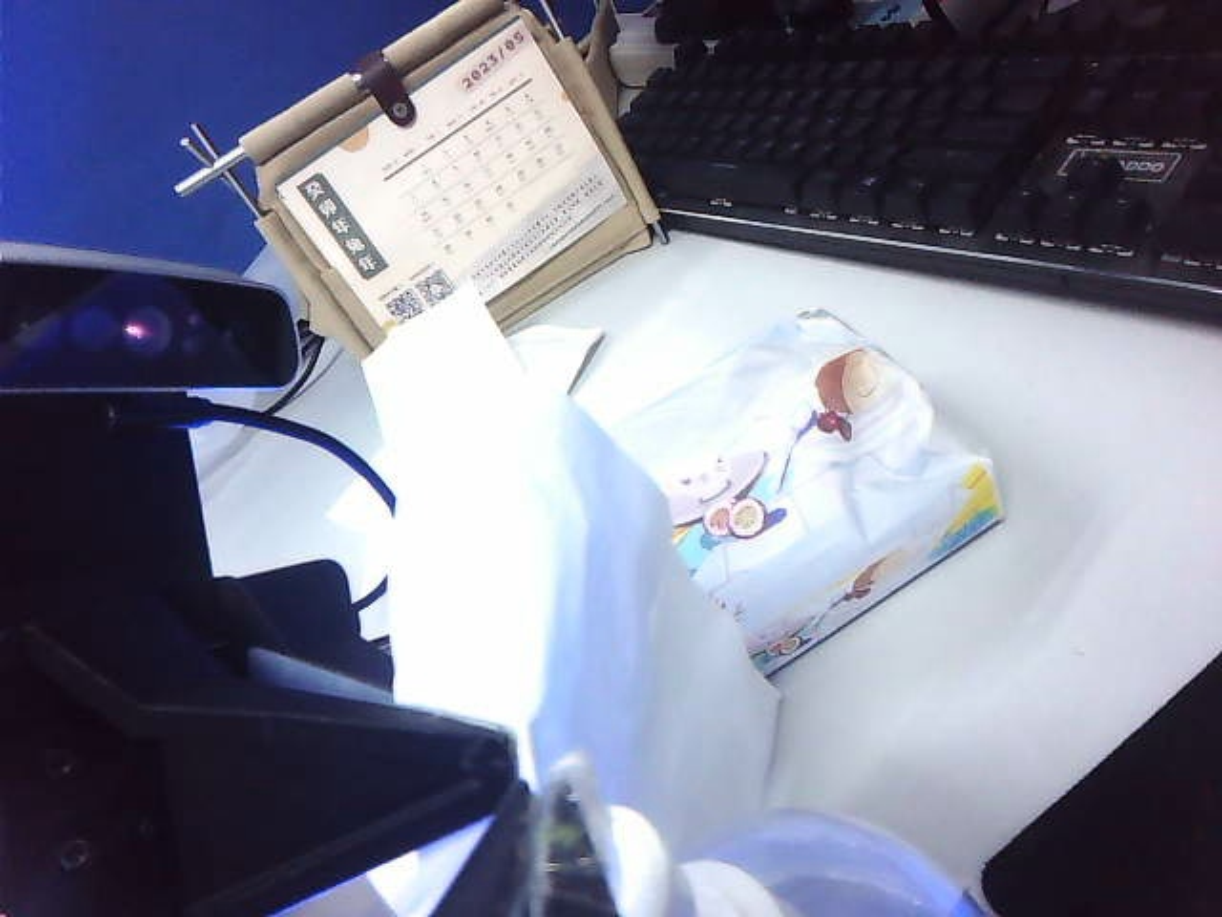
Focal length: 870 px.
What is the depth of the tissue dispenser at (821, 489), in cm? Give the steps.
Physical size ≈ 9.7 cm
Edges: (731, 352), (890, 593)
Size in pixels = √((890 − 731)² + (593 − 352)²) = 289 px
Depth = focal length × physical size ÷ size in pixels = 870 × 9.7 ÷ 289 = 29.2 cm
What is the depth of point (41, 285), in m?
0.151
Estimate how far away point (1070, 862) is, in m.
0.227
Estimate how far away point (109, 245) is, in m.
0.597
